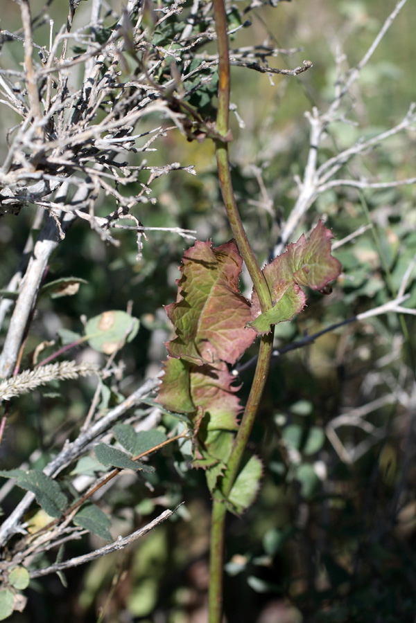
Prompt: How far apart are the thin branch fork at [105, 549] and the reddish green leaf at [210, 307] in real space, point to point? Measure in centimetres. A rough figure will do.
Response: 11 centimeters

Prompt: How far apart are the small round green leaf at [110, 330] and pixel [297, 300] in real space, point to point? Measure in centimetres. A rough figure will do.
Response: 14 centimeters

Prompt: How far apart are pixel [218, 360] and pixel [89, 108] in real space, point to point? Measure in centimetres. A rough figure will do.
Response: 12 centimeters

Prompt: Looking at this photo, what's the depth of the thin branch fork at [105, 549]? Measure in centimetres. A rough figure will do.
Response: 29 centimeters

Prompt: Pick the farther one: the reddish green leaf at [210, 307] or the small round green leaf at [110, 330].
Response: The small round green leaf

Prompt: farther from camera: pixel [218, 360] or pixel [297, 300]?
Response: Pixel [218, 360]

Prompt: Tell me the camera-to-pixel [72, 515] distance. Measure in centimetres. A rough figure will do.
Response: 32 centimeters

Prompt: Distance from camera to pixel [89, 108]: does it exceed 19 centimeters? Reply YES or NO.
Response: YES

